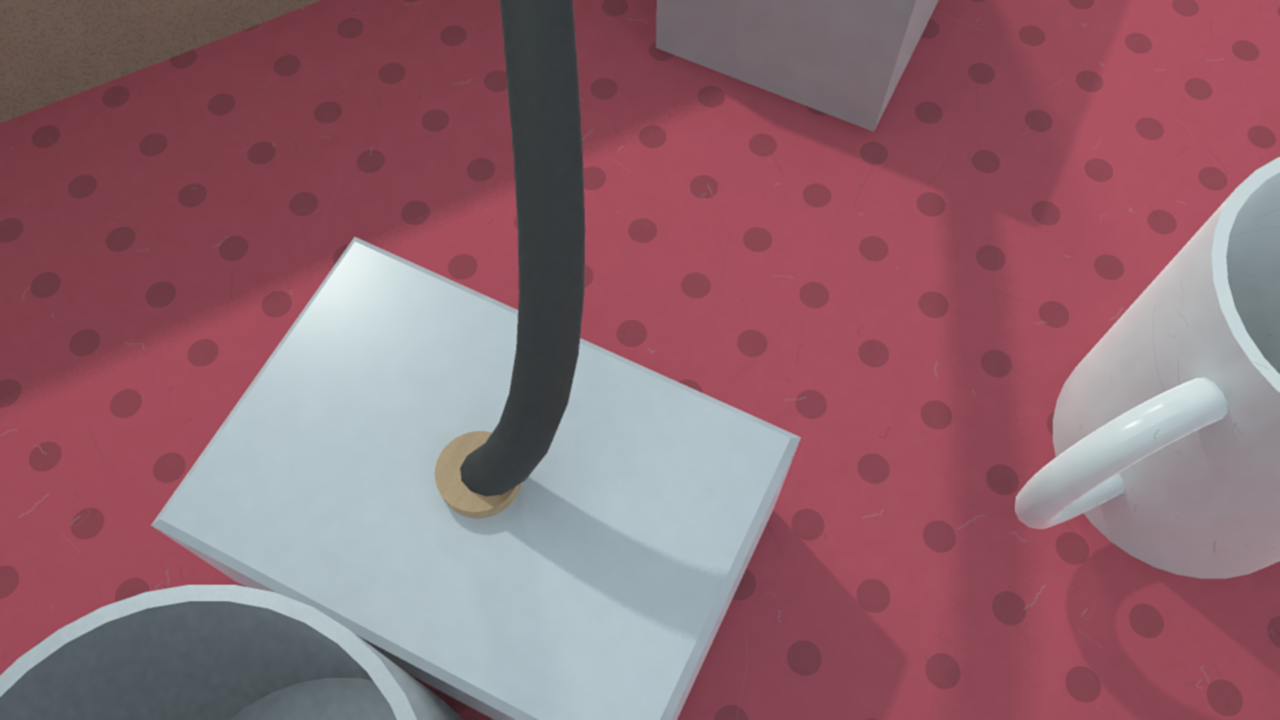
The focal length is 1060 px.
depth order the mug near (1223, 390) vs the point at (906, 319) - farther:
The point at (906, 319).
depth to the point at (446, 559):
23cm.
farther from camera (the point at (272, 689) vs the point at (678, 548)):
The point at (272, 689).
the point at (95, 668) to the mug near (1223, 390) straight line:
24cm.
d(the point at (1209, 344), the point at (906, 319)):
11cm.
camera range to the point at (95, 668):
20cm.
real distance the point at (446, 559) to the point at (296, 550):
3cm.
